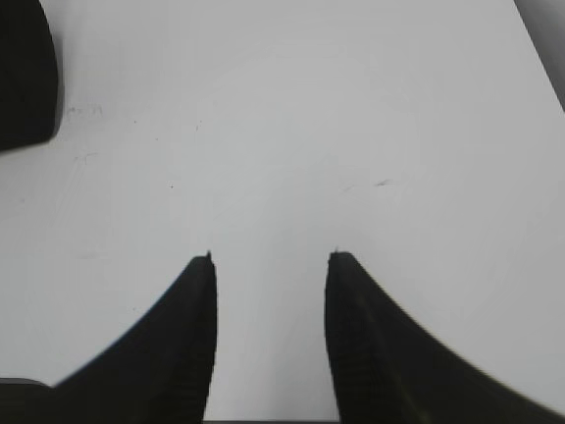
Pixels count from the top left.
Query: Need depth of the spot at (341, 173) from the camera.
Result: 39.6 centimeters
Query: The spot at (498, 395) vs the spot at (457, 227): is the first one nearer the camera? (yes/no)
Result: yes
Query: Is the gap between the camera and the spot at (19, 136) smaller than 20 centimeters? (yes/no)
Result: no
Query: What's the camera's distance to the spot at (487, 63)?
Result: 45.6 centimeters
